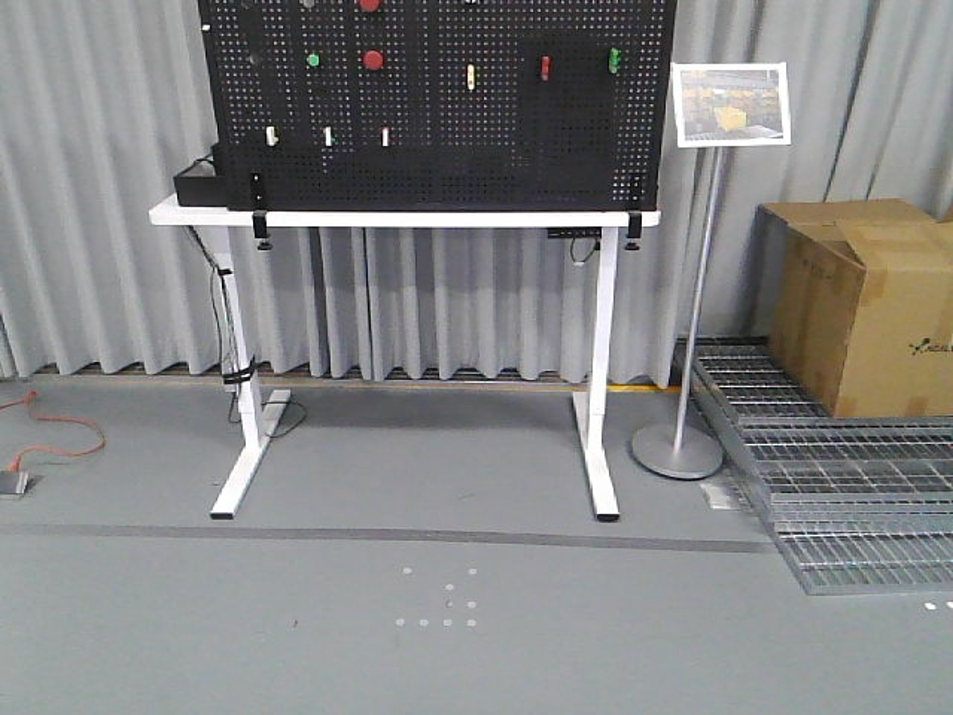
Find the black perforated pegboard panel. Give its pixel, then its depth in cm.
(340, 105), 157.7 cm
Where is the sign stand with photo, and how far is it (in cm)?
(716, 106), 183.9 cm
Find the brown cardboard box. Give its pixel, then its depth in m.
(856, 295), 1.934 m
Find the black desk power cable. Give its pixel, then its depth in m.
(240, 368), 2.150 m
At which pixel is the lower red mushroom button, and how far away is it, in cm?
(373, 60), 154.3 cm
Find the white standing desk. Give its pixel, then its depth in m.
(253, 410), 2.229 m
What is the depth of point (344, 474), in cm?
219.0
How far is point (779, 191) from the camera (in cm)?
250.2
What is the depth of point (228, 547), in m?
1.92
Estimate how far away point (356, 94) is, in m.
1.60
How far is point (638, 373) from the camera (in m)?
2.66
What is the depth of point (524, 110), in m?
1.59
